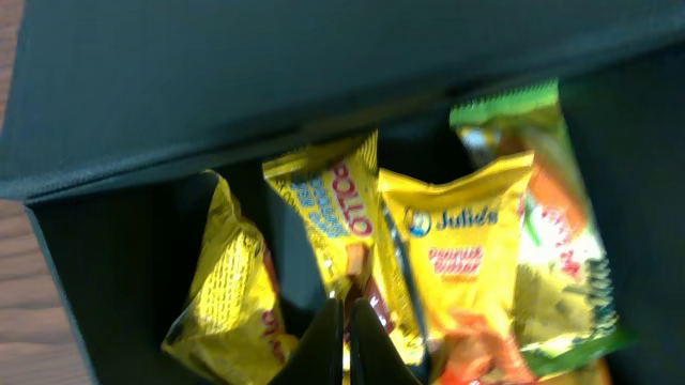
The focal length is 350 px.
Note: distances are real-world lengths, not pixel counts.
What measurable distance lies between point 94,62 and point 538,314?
185 mm

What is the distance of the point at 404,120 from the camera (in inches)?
6.43

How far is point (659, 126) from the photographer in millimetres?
116

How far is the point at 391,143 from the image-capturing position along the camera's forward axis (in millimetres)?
168

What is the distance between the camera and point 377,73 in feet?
0.305

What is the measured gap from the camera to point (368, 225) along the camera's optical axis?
14.3cm

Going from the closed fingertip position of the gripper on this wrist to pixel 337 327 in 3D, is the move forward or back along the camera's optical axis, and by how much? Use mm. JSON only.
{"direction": "back", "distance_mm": 21}

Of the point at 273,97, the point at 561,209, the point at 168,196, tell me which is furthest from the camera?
the point at 168,196

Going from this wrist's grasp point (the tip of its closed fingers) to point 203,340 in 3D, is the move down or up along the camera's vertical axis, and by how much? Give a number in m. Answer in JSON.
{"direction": "down", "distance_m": 0.026}

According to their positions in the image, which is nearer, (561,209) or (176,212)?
(561,209)

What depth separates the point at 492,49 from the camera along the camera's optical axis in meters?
0.093

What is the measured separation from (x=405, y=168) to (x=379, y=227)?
3.9 centimetres

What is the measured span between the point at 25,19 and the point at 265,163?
88mm

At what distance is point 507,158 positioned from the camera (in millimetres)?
140

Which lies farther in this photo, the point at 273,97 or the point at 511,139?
the point at 511,139

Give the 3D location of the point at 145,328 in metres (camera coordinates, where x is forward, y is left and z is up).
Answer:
(0.124, 0.072, -0.049)

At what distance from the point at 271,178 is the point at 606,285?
0.143m

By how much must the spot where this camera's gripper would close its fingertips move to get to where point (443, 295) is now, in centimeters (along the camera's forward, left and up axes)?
(5.3, -4.3, -1.0)

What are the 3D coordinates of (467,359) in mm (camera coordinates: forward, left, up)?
(154, -54, -74)

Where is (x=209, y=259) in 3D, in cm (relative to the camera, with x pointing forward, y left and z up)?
(13.5, 5.3, -2.6)

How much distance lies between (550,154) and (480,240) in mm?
48

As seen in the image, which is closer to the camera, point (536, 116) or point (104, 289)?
point (104, 289)

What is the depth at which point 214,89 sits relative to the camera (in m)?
0.093

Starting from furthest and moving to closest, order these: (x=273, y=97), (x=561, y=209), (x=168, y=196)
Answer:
1. (x=168, y=196)
2. (x=561, y=209)
3. (x=273, y=97)

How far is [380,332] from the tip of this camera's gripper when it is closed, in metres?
0.025

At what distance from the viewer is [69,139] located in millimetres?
90
